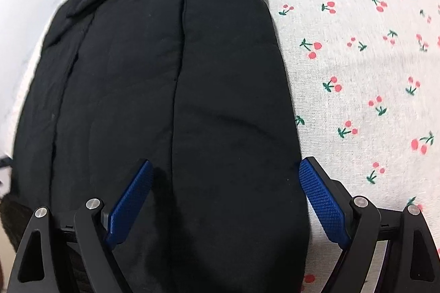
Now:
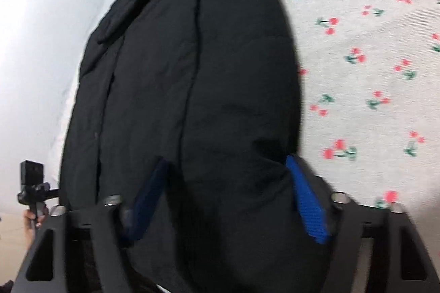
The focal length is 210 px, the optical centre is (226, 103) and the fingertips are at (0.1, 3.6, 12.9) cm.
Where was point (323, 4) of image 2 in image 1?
[309, 27]
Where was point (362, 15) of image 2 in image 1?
[346, 46]
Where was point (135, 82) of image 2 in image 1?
[101, 67]
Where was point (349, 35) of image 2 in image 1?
[329, 63]
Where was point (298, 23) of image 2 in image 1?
[281, 40]
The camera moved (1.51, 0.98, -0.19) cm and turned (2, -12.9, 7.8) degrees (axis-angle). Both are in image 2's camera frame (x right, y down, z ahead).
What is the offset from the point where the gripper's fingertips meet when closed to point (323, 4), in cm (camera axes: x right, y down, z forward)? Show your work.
Same point in image 1: (309, 27)
Lens distortion: too large to triangulate
Depth by eye ≈ 13.8 cm
Right of the camera ≈ 7.5 cm
Down from the camera ≈ -7.7 cm
From the fingertips = (right, down, depth) - fingertips = (7.5, -7.7, 13.8) - (0.1, 3.6, 12.9) = (7.4, -11.3, 0.9) cm
Is that point where the fingertips would close? no
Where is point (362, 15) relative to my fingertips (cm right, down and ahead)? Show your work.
Same point in image 1: (346, 46)
Lens distortion: too large to triangulate
Depth by eye ≈ 11.6 cm
Right of the camera ≈ 9.6 cm
Down from the camera ≈ -6.2 cm
From the fingertips = (right, down, depth) - fingertips = (9.6, -6.2, 11.6) - (0.1, 3.6, 12.9) = (9.5, -9.8, -1.3) cm
Is that point where the fingertips would close? no
